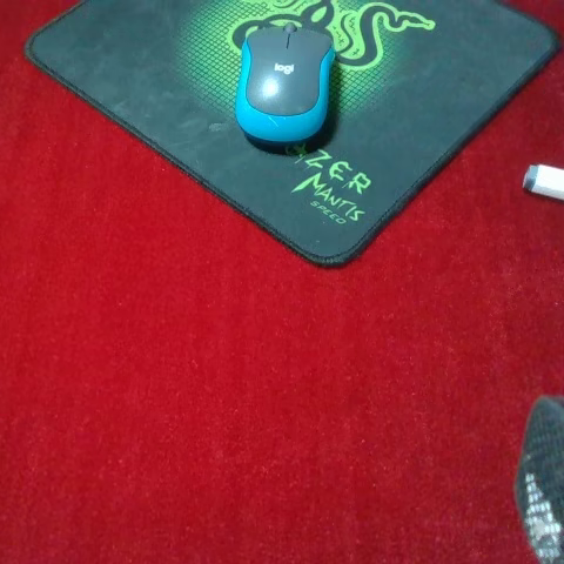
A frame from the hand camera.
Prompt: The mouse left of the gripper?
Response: no

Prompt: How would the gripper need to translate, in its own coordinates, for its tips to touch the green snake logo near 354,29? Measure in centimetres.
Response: right 10.7 centimeters; up 4.5 centimeters; forward 41.1 centimeters

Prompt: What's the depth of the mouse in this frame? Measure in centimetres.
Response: 42.2 centimeters

